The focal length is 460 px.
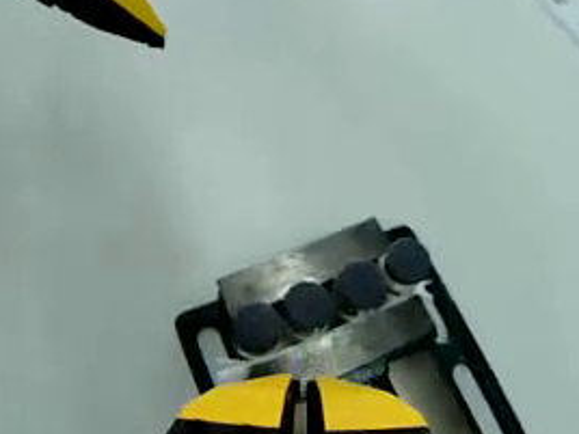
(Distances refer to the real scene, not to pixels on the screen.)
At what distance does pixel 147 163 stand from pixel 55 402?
0.154 m

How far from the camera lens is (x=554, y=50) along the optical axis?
32.9cm

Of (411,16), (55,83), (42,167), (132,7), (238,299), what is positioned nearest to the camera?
(132,7)

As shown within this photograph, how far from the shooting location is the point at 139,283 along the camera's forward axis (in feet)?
0.790

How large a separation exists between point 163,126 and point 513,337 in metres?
0.249

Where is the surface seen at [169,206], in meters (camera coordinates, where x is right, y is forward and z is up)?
(-0.070, 0.262, 0.005)

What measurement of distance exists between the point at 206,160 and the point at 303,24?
0.141m

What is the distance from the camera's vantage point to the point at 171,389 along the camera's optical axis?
21.6 centimetres

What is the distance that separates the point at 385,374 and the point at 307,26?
258mm

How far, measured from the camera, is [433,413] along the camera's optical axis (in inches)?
7.38

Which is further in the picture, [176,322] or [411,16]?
[411,16]

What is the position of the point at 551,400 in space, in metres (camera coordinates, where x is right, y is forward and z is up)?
(0.143, 0.211, -0.106)

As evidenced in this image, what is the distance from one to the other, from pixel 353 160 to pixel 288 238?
2.55 inches

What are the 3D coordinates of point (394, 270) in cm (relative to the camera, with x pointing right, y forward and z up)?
(4.1, 17.8, -2.2)

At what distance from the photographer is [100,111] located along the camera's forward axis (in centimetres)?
29.2

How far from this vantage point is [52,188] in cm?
26.5

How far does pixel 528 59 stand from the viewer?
0.322m

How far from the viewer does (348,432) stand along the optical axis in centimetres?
8.5

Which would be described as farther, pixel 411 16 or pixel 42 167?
pixel 411 16

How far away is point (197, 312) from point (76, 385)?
7.9 centimetres

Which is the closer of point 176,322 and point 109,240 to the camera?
point 176,322

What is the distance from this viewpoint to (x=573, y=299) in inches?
9.31

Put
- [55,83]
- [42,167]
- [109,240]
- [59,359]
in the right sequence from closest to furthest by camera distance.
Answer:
[59,359] → [109,240] → [42,167] → [55,83]
